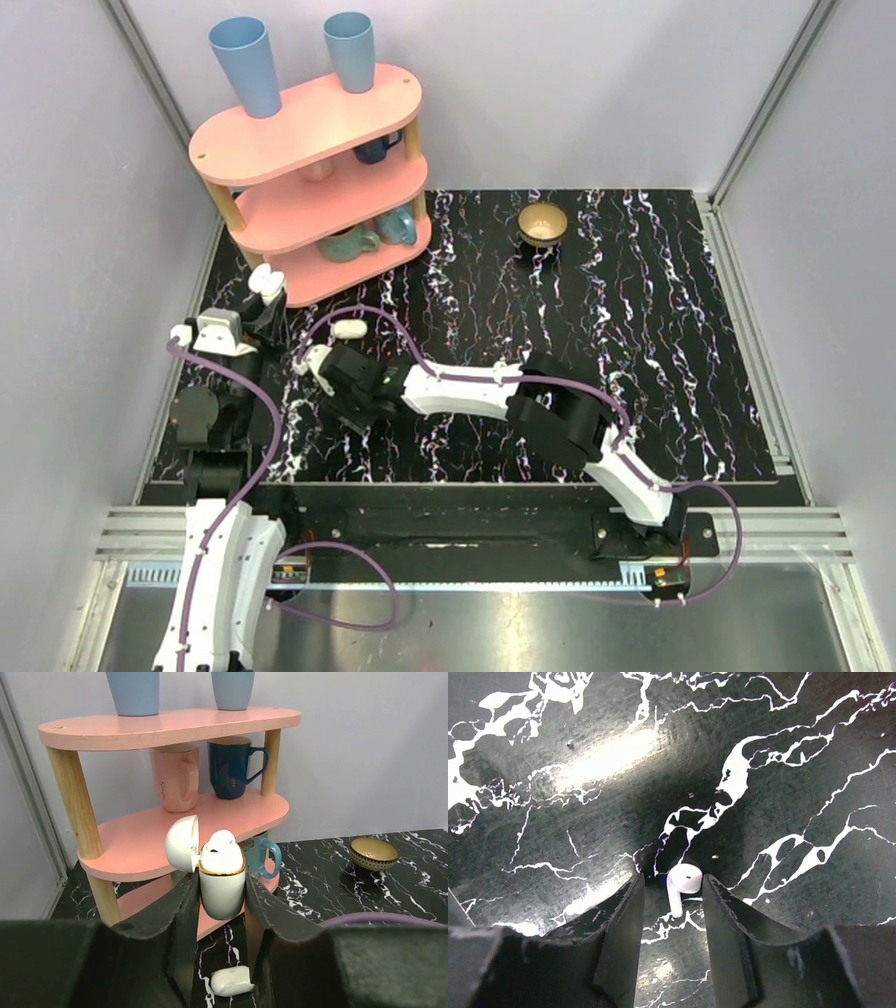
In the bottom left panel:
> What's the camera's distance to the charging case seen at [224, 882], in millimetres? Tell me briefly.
The depth of the charging case seen at [224, 882] is 123 millimetres.
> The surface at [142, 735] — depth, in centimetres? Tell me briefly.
The surface at [142, 735] is at a depth of 27.2 centimetres.
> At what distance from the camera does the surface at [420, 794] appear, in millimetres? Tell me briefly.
The surface at [420, 794] has a depth from the camera of 790 millimetres.
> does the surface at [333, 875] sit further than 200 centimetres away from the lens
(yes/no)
no
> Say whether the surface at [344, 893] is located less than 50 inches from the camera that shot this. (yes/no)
yes
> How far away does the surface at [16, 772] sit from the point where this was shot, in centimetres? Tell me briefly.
From the viewpoint of this photo, the surface at [16, 772] is 53.0 centimetres away.
